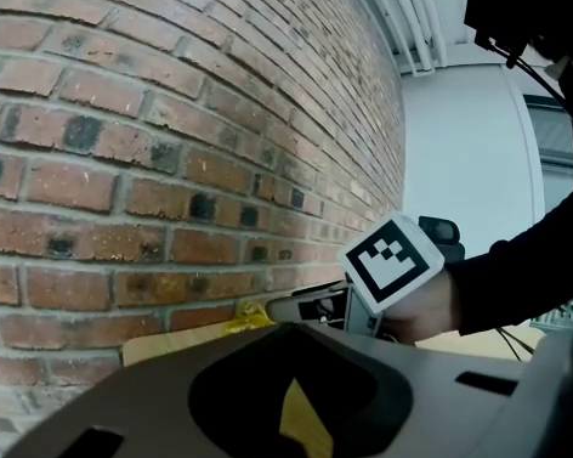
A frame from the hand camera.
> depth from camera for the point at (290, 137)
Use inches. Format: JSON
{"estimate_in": 14.4}
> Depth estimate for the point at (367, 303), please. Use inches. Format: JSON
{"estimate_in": 5.4}
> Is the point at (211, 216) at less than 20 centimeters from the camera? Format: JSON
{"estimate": false}
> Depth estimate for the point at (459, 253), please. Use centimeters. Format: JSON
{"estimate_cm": 97.8}
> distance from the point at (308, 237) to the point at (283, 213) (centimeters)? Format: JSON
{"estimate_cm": 10.8}
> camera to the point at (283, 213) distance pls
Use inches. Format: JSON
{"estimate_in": 14.7}
